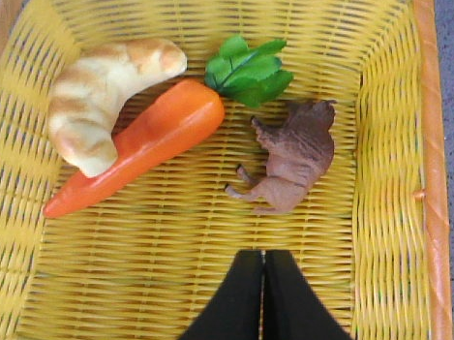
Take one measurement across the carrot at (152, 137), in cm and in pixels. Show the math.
Actual span ≈ 14.3 cm
Edge pixels: (44, 214), (216, 93)
Span in the image = √((216 − 44)² + (214 − 93)²) = 210 px
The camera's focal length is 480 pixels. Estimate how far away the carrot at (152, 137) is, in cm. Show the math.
Depth = focal length × actual span ÷ span in the image = 480 × 14.3 ÷ 210 = 32.7 cm
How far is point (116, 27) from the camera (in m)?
0.353
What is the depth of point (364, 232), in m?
0.323
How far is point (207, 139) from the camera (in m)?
0.351
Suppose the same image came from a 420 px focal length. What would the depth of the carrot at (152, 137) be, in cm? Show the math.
Depth = focal length × actual span ÷ span in the image = 420 × 14.3 ÷ 210 = 28.6 cm
